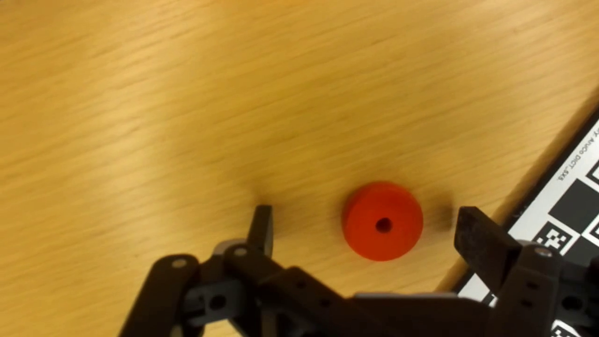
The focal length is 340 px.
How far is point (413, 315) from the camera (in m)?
0.089
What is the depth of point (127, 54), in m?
0.140
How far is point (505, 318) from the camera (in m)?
0.077
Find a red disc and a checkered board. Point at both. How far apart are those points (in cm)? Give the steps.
Red disc: pixel (383, 220), depth ≈ 15.7 cm
Checkered board: pixel (554, 219), depth ≈ 15.9 cm
Gap across the image ≈ 7.9 cm
Depth gap = 15.9 - 15.7 = 0.2 cm
Total distance = √(gap across the image² + depth gap²) = √(7.9² + 0.2²) = 7.9 cm
